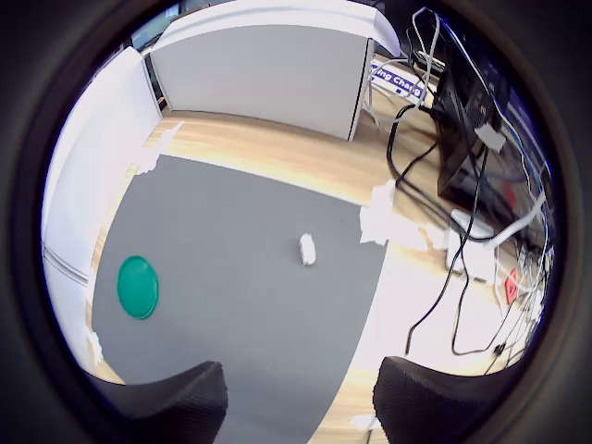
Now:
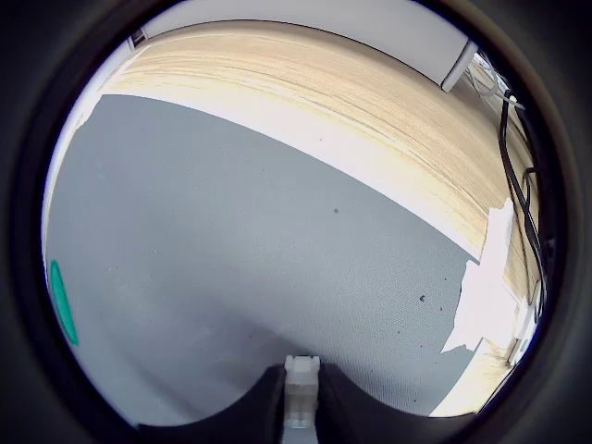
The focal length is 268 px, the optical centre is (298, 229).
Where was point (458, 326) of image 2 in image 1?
[367, 230]
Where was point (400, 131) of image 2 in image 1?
[327, 170]
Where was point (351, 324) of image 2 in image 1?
[320, 230]
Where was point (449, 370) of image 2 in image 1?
[373, 250]
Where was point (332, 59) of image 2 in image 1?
[299, 144]
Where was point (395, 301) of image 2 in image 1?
[333, 221]
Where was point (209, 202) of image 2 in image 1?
[268, 202]
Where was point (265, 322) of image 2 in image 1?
[293, 233]
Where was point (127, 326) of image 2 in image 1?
[232, 255]
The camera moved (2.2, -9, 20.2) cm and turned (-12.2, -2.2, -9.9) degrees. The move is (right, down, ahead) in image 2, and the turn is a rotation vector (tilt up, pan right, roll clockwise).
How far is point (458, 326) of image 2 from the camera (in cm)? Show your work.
In image 1: (367, 230)
Lens distortion: too large to triangulate
Depth by eye ≈ 8.4 cm
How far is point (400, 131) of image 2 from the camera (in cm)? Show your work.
In image 1: (327, 170)
Lens distortion: too large to triangulate
Depth by eye ≈ 9.9 cm
